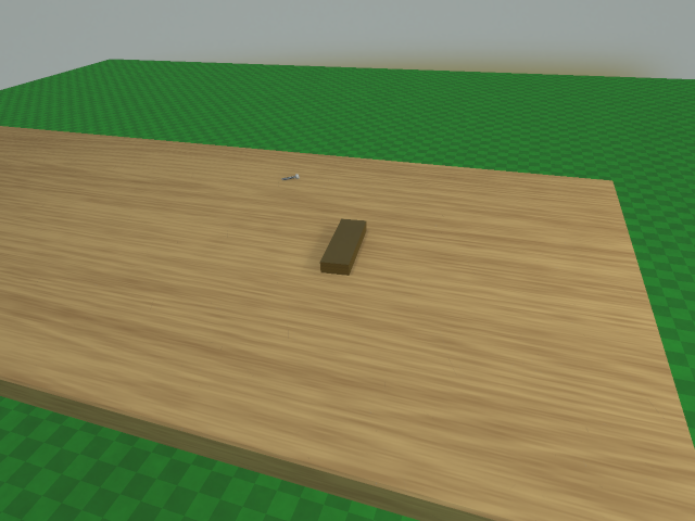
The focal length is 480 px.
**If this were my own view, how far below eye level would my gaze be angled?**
33°.

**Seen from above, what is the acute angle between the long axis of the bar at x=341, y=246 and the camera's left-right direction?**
77°.

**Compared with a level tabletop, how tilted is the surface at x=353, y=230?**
0°.

